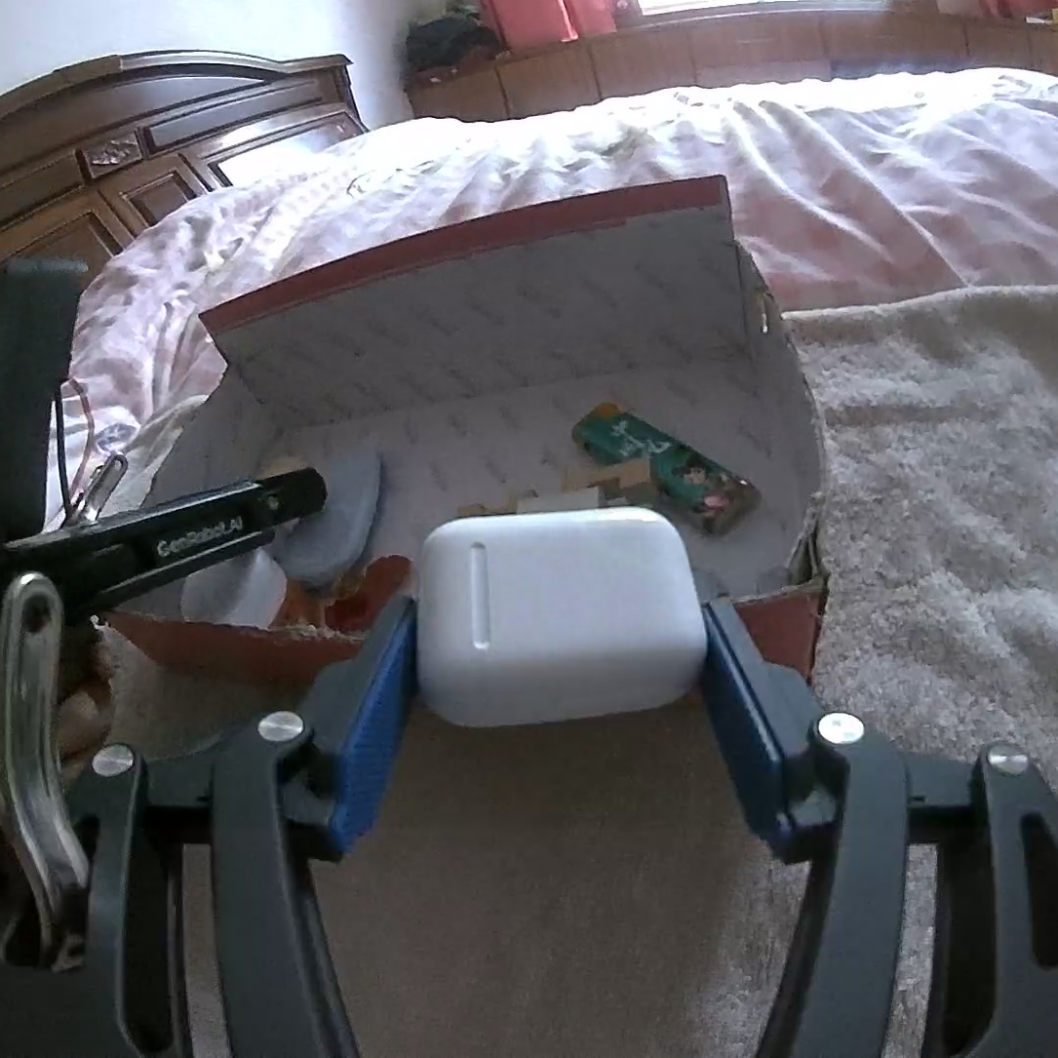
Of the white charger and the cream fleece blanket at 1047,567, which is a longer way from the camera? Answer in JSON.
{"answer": "cream fleece blanket"}

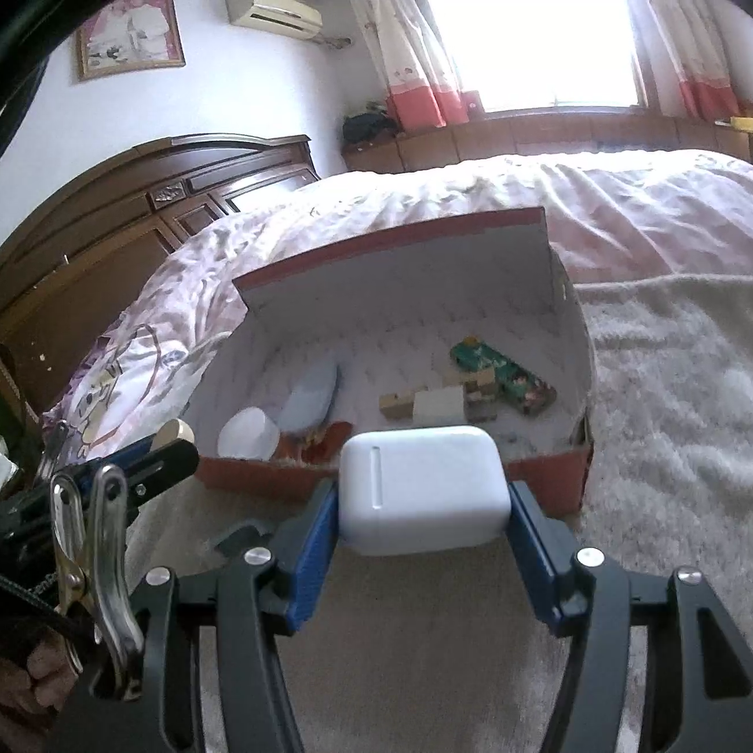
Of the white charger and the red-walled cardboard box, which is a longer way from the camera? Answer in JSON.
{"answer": "red-walled cardboard box"}

